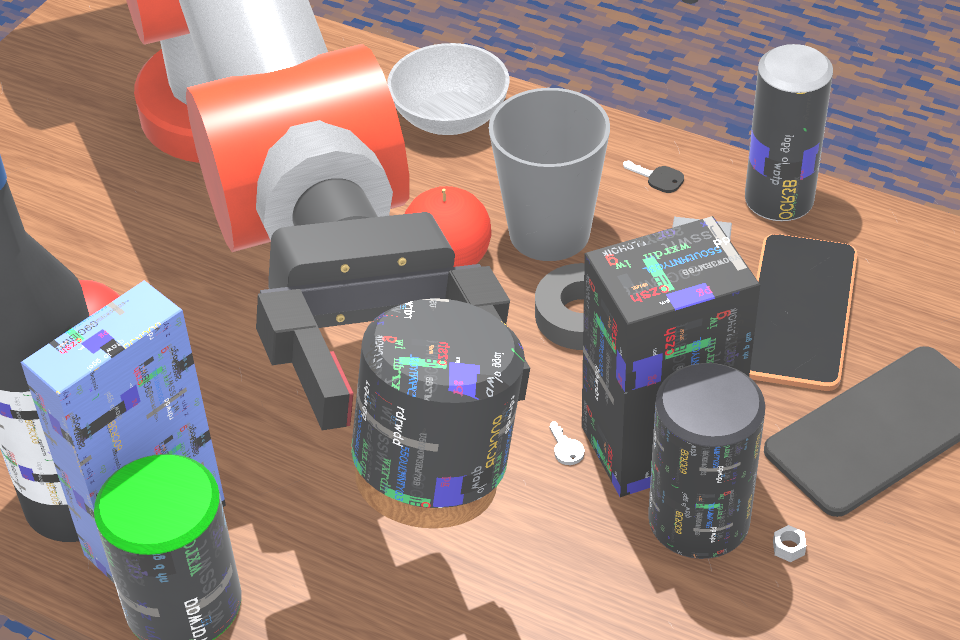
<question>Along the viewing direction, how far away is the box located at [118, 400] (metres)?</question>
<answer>About 1.033 m.</answer>
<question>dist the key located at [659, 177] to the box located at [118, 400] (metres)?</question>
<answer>About 0.517 m.</answer>
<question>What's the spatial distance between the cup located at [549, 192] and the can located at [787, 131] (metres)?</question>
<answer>About 0.179 m.</answer>
